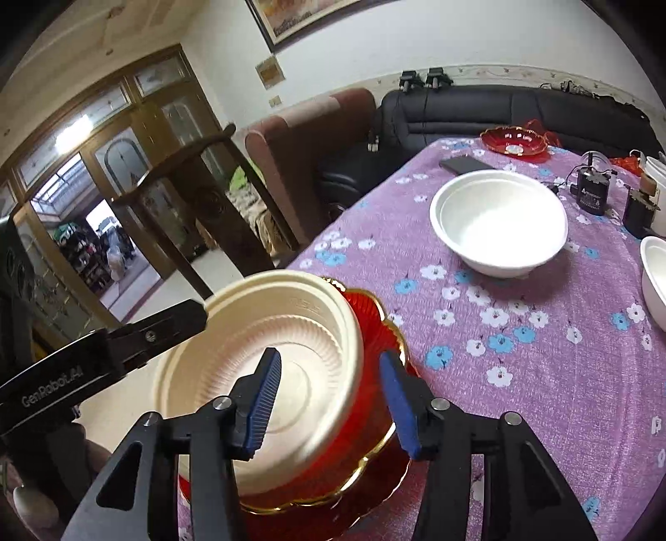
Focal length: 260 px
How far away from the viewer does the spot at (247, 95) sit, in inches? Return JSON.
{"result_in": 79.4}
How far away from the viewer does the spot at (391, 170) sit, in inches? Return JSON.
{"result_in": 50.0}
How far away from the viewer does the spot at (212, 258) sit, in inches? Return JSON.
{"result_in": 93.1}
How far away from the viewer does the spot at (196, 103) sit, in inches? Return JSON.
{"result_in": 84.9}
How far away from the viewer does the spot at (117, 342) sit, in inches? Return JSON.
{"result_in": 2.8}
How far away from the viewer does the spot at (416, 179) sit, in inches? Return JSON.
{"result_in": 15.5}
